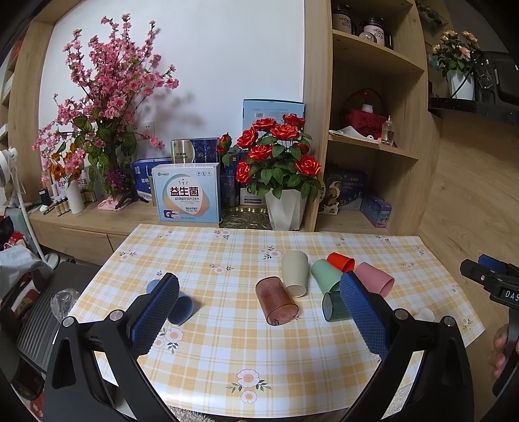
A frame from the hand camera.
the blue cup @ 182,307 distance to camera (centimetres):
38.3
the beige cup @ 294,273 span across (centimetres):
6.9
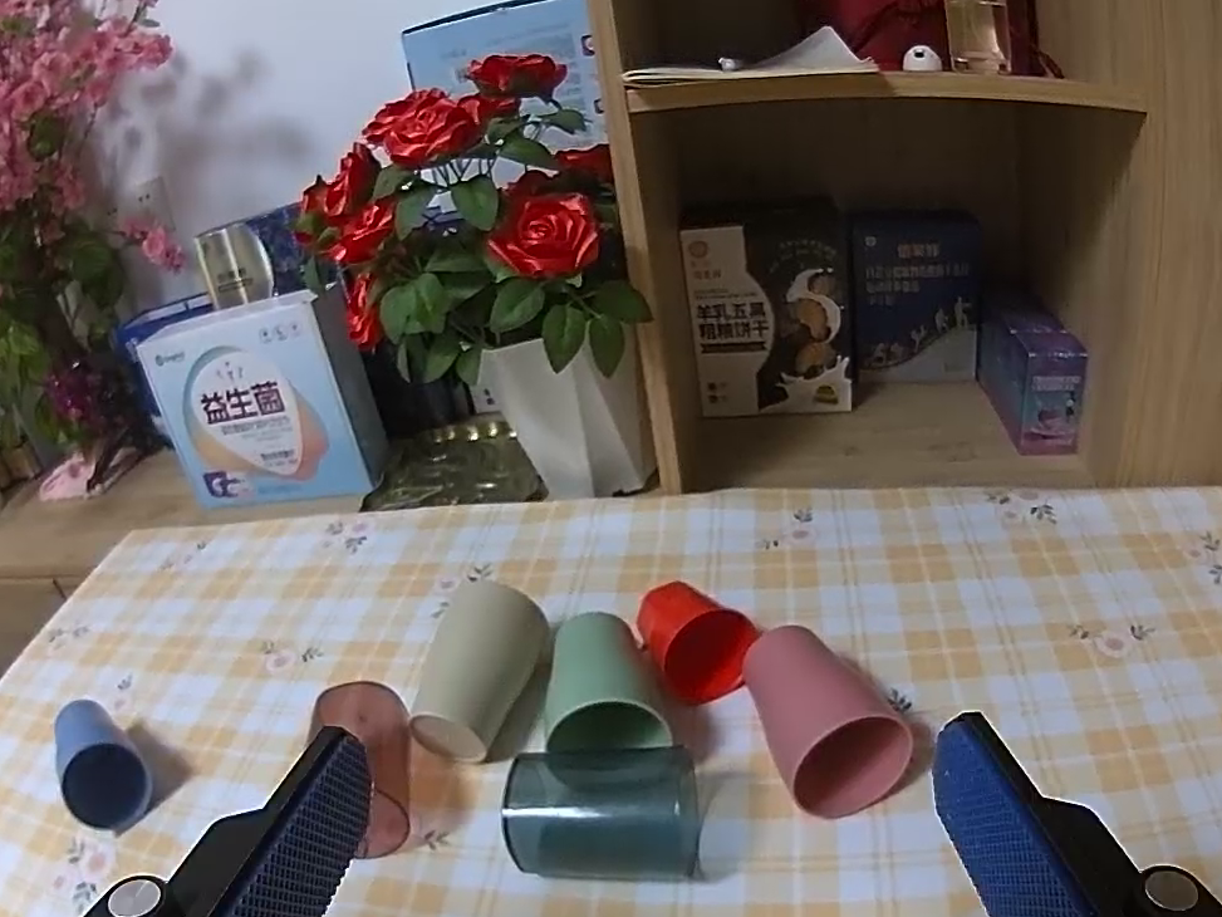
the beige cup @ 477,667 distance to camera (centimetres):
46.7
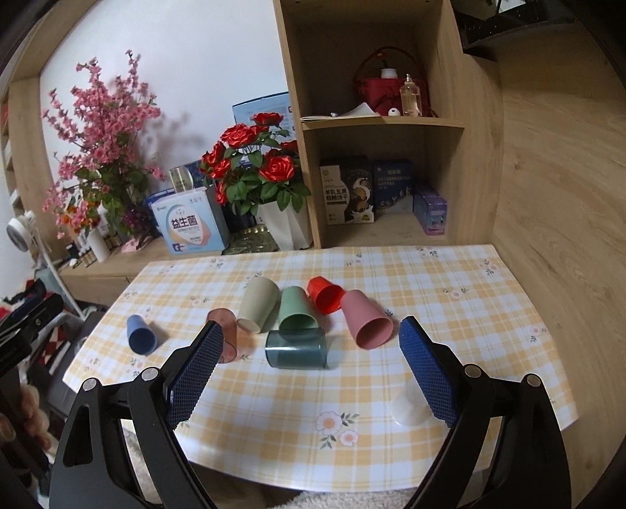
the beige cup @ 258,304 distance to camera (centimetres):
46.8
